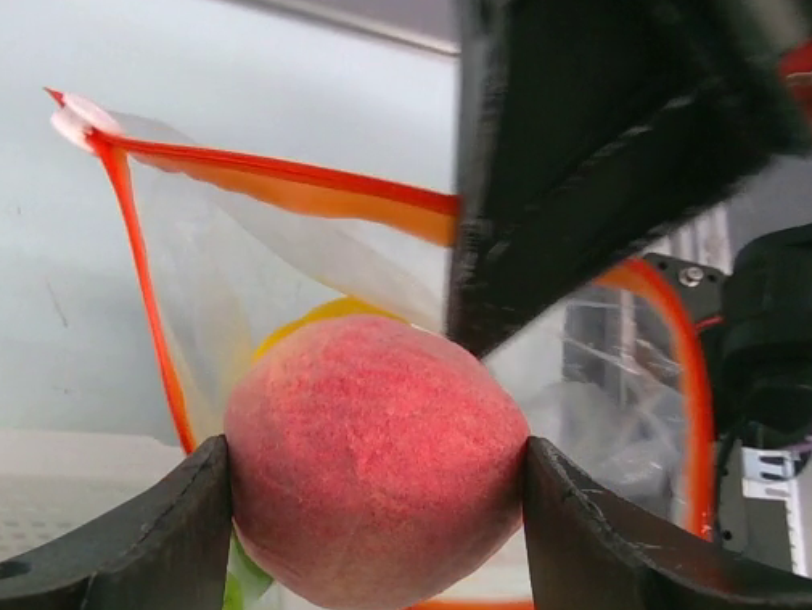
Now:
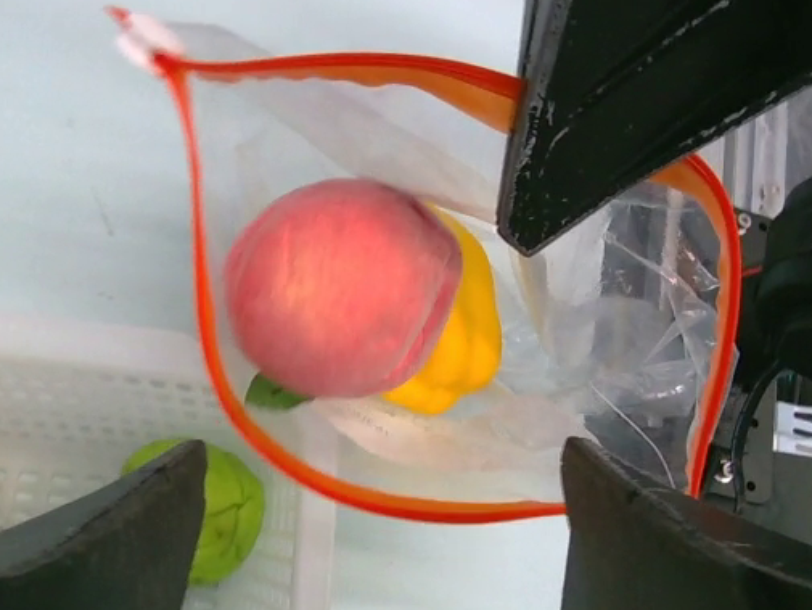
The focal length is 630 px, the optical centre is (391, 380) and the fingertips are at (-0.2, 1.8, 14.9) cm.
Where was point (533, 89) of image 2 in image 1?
[468, 208]
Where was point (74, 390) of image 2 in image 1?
[34, 500]
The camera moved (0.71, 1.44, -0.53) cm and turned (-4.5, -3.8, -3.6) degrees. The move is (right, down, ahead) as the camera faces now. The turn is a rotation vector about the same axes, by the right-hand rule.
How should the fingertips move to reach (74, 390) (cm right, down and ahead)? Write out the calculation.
In image 1: (34, 500)
Lens distortion: small
Without the rotation = (34, 500) rotated by (4.5, 3.8, 3.6) degrees = (86, 426)
Parallax in y = 426 - 390 = 36 px
Pixels from centre = 426 - 380 = 46 px
Depth = (focal length × move down - pixels from centre × move ahead) / parallax = (630 × 1.44 - 46 × (-0.53)) / 36 = (907.2 - (-24.38)) / 36 = 931.58 / 36 = 25.9 cm
Right of the camera = (x - centre x) × depth / focal length = (74 - 391) × 25.9 / 630 = -13.0 cm
Down from the camera = (y - centre y) × depth / focal length = (390 - 380) × 25.9 / 630 = 0.4 cm
Offset = (right, down, depth) - fingertips = (-13.0, 0.4, 25.9) - (-0.2, 1.8, 14.9) = (-12.8, -1.4, 11.0) cm
Would the fingertips close on that exact spot? no
